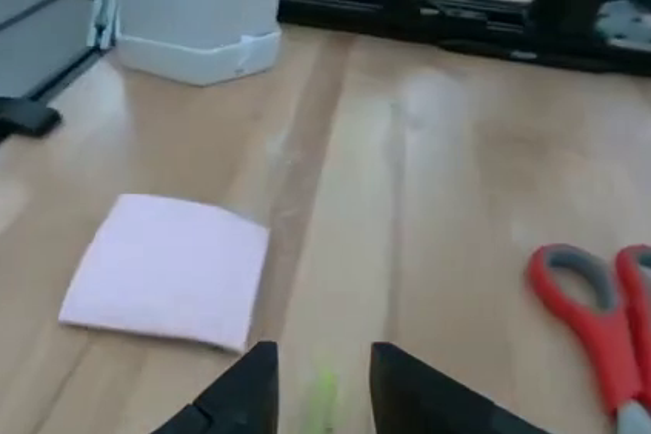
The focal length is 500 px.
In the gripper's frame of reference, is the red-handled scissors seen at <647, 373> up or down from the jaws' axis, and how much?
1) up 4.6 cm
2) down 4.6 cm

2)

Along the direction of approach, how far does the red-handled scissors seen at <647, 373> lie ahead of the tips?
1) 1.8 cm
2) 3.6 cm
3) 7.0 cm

3)

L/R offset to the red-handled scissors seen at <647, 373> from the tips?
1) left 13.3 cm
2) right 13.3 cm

2)

